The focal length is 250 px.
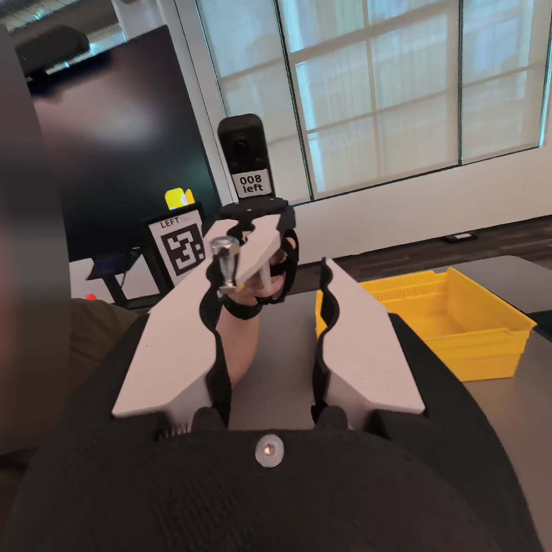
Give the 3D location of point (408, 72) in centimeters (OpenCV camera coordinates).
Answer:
(125.7, -193.5, 240.2)

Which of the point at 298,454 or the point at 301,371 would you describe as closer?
the point at 298,454

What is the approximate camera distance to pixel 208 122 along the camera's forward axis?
256.2 centimetres

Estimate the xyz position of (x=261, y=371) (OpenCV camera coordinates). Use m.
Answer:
(-0.032, 0.201, 0.521)

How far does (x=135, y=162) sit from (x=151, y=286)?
2028 mm

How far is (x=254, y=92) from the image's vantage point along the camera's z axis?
255.6 cm

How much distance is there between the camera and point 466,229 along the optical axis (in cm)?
278.5

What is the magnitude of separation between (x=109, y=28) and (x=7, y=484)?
11.816ft

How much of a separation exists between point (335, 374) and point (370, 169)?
10.096 ft

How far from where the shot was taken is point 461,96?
2.431m

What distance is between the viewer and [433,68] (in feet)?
7.790

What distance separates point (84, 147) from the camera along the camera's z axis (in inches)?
54.95

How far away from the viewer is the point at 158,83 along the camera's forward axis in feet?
4.101

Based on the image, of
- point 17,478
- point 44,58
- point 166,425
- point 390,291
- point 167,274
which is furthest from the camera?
point 44,58

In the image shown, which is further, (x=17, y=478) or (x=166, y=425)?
(x=17, y=478)

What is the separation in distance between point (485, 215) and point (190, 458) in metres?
3.572

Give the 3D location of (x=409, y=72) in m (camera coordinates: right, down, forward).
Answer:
(1.267, -1.937, 2.398)

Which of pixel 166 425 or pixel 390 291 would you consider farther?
pixel 390 291

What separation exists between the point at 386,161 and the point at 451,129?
65.4 cm

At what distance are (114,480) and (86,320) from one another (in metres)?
0.430

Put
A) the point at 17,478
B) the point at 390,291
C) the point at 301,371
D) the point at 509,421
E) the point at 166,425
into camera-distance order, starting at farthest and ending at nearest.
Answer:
1. the point at 390,291
2. the point at 301,371
3. the point at 509,421
4. the point at 17,478
5. the point at 166,425

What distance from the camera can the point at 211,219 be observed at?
0.828ft

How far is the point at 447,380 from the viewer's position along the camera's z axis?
6.7 cm
